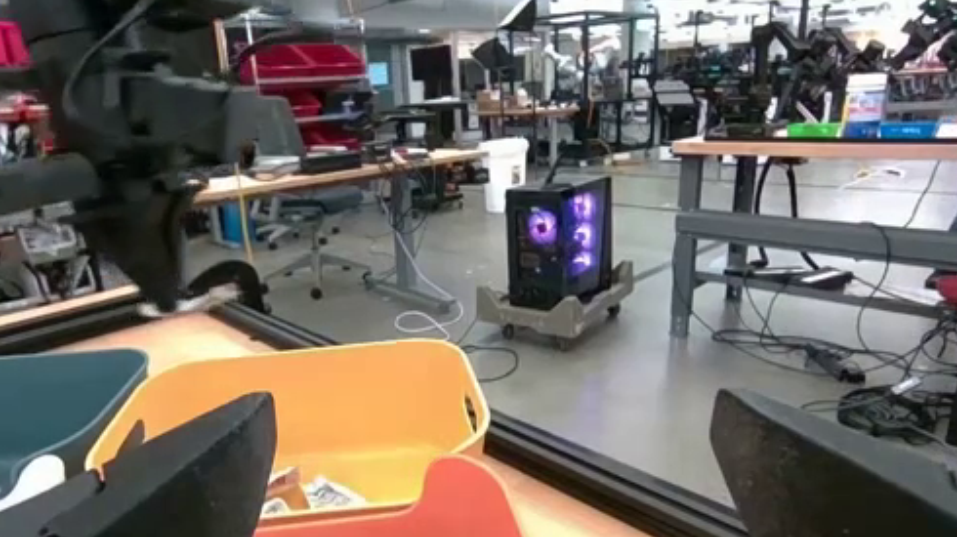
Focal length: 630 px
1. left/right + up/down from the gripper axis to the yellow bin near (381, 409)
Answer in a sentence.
Shift 4.4 cm to the left and 16.9 cm down.
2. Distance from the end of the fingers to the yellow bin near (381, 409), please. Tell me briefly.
Something like 34.2 cm.
